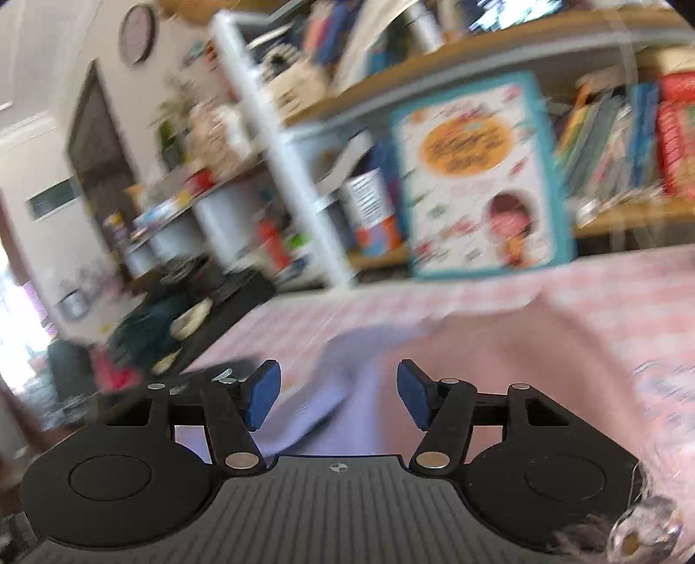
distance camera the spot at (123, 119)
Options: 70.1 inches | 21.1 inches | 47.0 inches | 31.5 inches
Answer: 47.0 inches
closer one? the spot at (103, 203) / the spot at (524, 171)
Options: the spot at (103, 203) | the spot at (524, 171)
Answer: the spot at (524, 171)
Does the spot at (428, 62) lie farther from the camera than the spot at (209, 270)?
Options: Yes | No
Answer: No
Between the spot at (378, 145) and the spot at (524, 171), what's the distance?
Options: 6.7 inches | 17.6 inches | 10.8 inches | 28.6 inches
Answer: 10.8 inches
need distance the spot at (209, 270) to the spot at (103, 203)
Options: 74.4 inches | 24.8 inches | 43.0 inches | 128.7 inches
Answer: 74.4 inches
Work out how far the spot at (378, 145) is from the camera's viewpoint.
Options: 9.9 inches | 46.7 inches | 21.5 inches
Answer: 21.5 inches
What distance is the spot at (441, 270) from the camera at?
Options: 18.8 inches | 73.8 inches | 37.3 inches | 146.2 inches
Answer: 18.8 inches
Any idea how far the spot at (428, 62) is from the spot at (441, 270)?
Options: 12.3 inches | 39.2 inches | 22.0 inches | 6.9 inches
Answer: 12.3 inches
